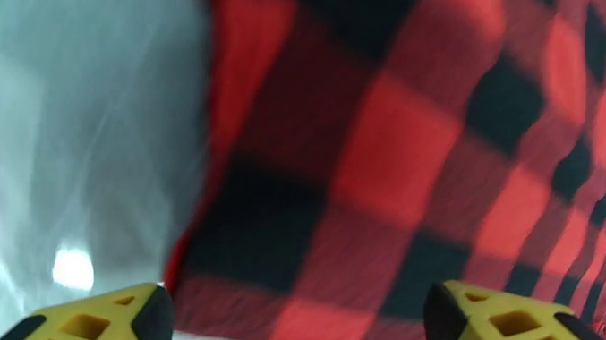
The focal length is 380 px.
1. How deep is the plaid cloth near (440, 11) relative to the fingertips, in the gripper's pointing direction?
6.6 centimetres
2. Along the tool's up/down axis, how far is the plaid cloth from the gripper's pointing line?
up 6.2 centimetres
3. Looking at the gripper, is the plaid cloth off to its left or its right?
right
